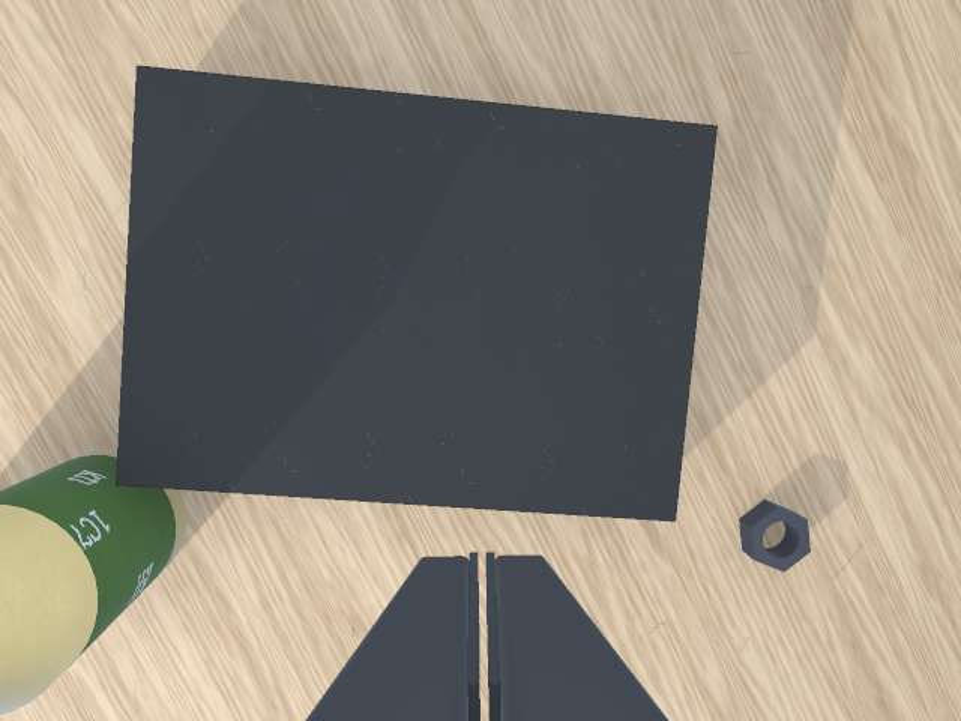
Looking through the camera, the box seen at <409, 298> is about 29 cm away.
Depth-wise, along the approach, the bottle seen at <74, 564> lies in front of the fingers by 11 cm.
Moving straight along its axis, the tool tip reaches the level of the nut seen at <789, 544> after 21 cm.
In the tool frame, the up-or-down offset from the tool line to pixel <48, 36> is 8 cm up.
The alignment correction needed for pixel <623, 111> in the gripper's own frame is 6 cm to the right and 5 cm up.
The axial distance from the jaws to pixel <623, 111> is 26 cm.
Pixel <520, 242> sits 20 cm from the gripper's fingertips.
